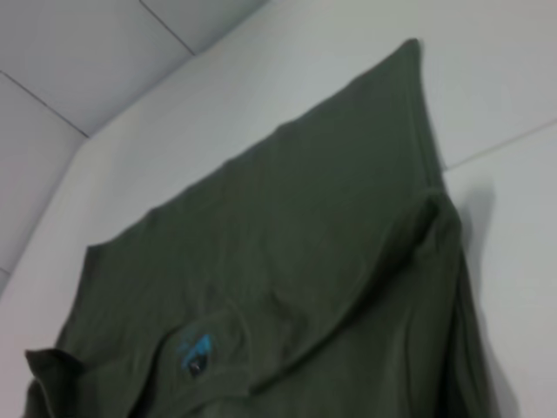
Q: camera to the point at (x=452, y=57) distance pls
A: 18.0 inches
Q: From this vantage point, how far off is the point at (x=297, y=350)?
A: 14.4 inches
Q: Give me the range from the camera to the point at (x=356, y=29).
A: 24.3 inches
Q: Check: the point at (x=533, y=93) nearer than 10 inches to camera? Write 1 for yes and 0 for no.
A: 0
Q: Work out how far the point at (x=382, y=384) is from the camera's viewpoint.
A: 11.8 inches
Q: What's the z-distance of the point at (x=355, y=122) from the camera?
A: 19.7 inches
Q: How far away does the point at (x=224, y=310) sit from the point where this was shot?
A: 17.9 inches
